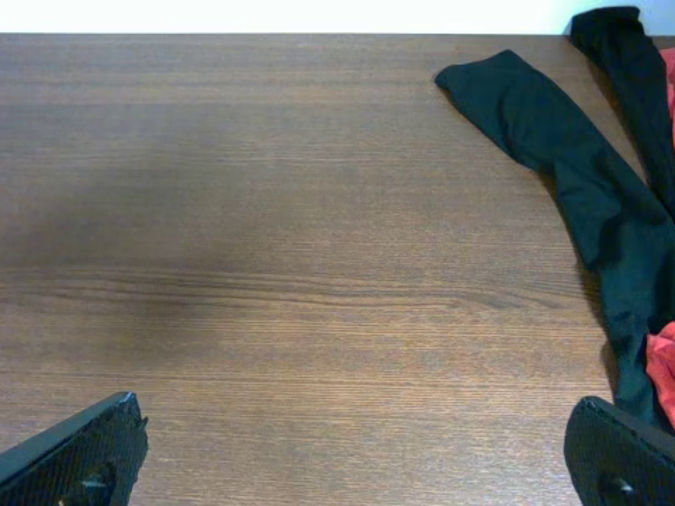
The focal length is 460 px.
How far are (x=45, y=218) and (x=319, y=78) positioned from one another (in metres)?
0.361

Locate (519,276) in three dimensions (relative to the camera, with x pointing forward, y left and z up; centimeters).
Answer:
(43.5, -17.7, -2.2)

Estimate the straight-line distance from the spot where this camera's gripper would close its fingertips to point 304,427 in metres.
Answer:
0.296

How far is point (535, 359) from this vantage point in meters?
0.392

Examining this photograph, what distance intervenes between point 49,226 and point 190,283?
0.569 ft

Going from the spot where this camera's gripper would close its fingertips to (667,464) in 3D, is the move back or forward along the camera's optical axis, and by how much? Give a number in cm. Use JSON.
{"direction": "back", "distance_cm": 3.0}

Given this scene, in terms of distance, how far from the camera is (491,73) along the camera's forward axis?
577mm

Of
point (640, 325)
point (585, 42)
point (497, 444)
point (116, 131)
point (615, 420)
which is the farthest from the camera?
point (585, 42)

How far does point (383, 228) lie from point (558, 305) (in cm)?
18.4

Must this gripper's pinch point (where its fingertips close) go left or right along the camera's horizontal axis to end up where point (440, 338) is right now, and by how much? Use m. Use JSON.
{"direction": "right", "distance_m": 0.089}

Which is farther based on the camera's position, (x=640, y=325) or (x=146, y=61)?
(x=146, y=61)

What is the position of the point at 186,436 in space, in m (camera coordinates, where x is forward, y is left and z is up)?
(0.370, 0.121, -0.147)

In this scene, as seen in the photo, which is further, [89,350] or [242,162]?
[242,162]

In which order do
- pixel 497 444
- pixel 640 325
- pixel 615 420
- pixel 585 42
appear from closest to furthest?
pixel 615 420
pixel 497 444
pixel 640 325
pixel 585 42

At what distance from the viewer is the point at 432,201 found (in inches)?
19.11

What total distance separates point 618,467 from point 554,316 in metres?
0.369

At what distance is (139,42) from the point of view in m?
0.646

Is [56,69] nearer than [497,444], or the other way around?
[497,444]

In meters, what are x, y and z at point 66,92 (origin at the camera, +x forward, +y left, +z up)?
(0.595, 0.348, 0.208)

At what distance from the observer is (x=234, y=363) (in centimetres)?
40.0

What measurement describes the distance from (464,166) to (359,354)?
0.251 metres

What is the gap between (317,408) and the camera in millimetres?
377

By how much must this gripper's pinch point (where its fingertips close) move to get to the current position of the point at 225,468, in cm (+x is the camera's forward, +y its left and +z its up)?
(26.1, 9.0, -13.3)

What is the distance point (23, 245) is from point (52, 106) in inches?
8.38

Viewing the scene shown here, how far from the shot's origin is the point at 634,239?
1.388 feet

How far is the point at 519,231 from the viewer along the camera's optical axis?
0.462 meters

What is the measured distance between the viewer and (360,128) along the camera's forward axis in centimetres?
54.7
